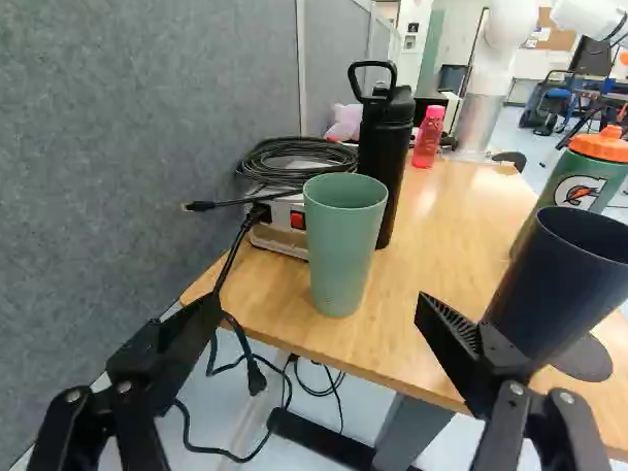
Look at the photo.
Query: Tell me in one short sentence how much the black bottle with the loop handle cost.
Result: The photo can't show what the bottle cost.
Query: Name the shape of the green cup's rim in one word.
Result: Round
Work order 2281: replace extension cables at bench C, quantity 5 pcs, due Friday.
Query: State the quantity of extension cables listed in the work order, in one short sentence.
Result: The work order lists 5 pcs of extension cables.
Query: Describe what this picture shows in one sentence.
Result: A robot's black gripper fingers are in front of a wooden table holding cups, bottles and a coiled black cable, beside a gray partition.
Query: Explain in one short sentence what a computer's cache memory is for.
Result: Cache memory keeps frequently used data close to the processor so it can be reached faster.
Query: How far is the green bottle near (573, 184) located from the grey partition near (135, 140), in millimetres?
Result: 561
